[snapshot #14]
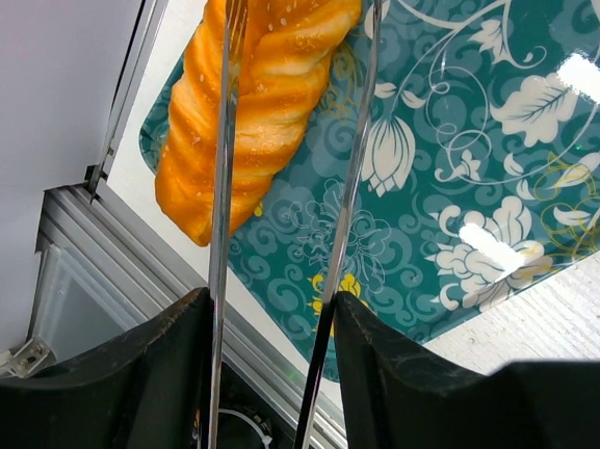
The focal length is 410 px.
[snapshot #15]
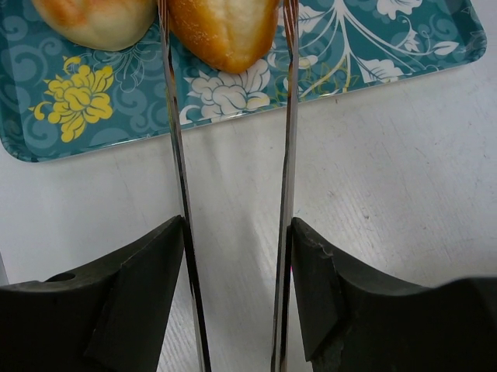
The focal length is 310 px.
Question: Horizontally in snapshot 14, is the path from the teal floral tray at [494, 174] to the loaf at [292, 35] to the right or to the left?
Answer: left

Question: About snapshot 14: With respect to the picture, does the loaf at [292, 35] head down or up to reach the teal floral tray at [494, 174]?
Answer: down

